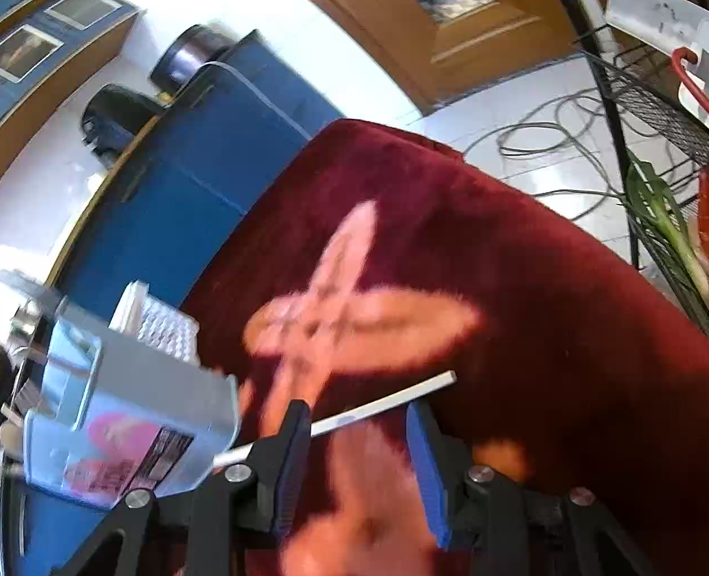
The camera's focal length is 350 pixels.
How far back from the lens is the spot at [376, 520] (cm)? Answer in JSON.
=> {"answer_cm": 10.1}
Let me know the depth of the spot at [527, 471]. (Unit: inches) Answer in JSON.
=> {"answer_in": 3.1}
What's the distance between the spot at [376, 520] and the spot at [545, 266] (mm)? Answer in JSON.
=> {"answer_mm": 108}
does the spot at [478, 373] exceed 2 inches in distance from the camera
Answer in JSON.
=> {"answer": true}
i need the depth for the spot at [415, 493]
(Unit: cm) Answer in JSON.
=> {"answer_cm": 9.8}
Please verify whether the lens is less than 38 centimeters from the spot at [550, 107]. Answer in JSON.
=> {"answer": false}
